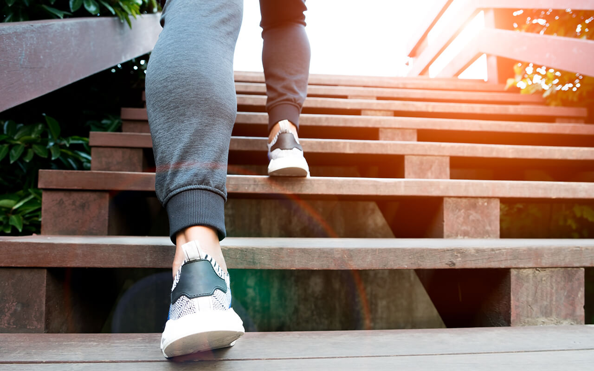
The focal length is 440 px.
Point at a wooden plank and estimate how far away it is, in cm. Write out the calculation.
Position in the image: (404, 94)
Endpoints: (142, 94), (543, 100)
Apparent size = √((543 − 142)² + (100 − 94)²) = 401 px
Real size ≈ 161.3 cm
Depth = focal length × real size / apparent size = 440 × 161.3 / 401 = 177.0 cm
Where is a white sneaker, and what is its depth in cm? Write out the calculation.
Position in the image: (200, 307)
Endpoints: (196, 242), (197, 351)
Apparent size = √((197 − 196)² + (351 − 242)²) = 109 px
Real size ≈ 13.8 cm
Depth = focal length × real size / apparent size = 440 × 13.8 / 109 = 55.7 cm
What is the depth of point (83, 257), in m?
0.692
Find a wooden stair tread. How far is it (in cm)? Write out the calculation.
Position in the image: (425, 108)
Endpoints: (137, 108), (585, 112)
Apparent size = √((585 − 137)² + (112 − 108)²) = 448 px
Real size ≈ 158.5 cm
Depth = focal length × real size / apparent size = 440 × 158.5 / 448 = 155.7 cm
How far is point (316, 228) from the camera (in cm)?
125.2
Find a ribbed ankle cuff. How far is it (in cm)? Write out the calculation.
Position in the image: (196, 211)
Endpoints: (167, 212), (224, 211)
Apparent size = √((224 − 167)² + (212 − 211)²) = 57 px
Real size ≈ 7.4 cm
Depth = focal length × real size / apparent size = 440 × 7.4 / 57 = 57.1 cm
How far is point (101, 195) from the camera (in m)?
0.871
